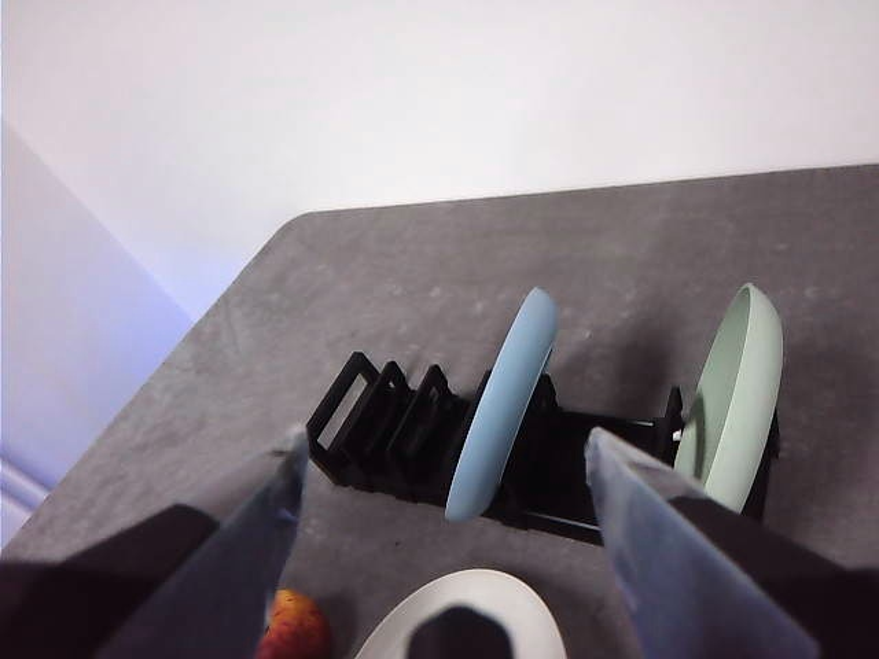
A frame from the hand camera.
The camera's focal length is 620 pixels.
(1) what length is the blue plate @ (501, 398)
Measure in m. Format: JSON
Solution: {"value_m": 0.181}
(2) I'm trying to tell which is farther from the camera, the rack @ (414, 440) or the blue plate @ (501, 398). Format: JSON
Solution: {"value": "rack"}
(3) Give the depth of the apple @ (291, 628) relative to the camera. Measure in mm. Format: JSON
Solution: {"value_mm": 479}
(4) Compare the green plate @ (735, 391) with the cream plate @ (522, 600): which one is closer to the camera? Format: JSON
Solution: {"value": "green plate"}
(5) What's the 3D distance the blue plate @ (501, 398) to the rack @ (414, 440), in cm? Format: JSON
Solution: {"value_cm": 22.9}
